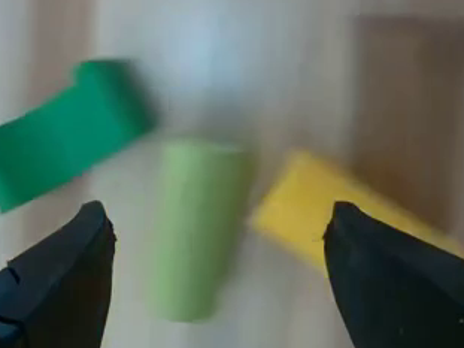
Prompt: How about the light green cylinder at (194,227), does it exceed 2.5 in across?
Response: No.

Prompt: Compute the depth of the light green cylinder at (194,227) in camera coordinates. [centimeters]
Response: Around 15.3 cm.

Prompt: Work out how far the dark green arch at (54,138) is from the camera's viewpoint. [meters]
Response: Around 0.171 m.

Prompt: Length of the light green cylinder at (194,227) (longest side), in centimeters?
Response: Around 6.1 cm.

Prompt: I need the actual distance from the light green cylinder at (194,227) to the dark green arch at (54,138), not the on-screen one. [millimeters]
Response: Around 59 mm.

